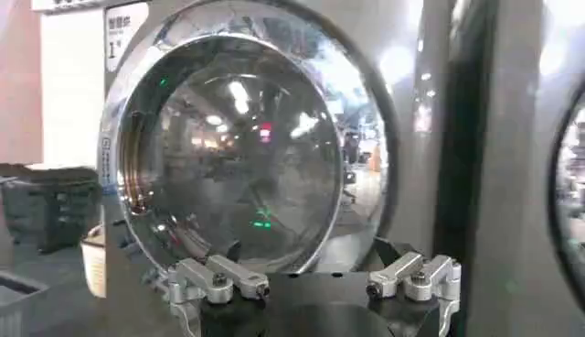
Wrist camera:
### Quick sanity check: the surface at (124,257) more than 1.1 m out from the camera? Reply YES or NO.
NO

### How far from the camera would you say the surface at (22,248) is? Round it.
about 1.6 m

### Which is farther away in this picture, the surface at (27,234) or the surface at (96,231)?
the surface at (27,234)

### Given 3 m, is the surface at (39,239) nearer the camera than that? Reply YES or NO.
YES

### distance from camera to the surface at (126,266)? Round it.
about 0.7 m

### The surface at (39,239) and the surface at (124,257): distance? Round it.
about 1.5 m

### Say the depth of the surface at (111,282). Round it.
about 0.7 m

### How far is the surface at (96,231) away from the surface at (111,282)? Round it.
about 0.7 m

